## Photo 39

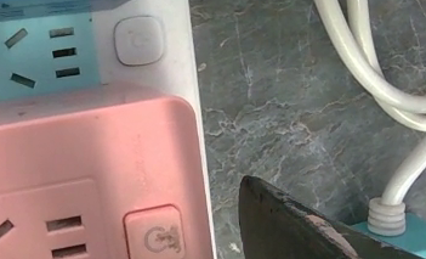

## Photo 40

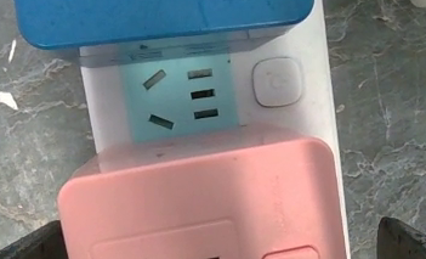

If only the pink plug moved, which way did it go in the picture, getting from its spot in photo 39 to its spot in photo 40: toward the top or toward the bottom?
toward the bottom
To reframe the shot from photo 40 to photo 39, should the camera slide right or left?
right
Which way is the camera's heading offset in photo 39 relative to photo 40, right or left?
right
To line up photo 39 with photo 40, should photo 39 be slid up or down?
down
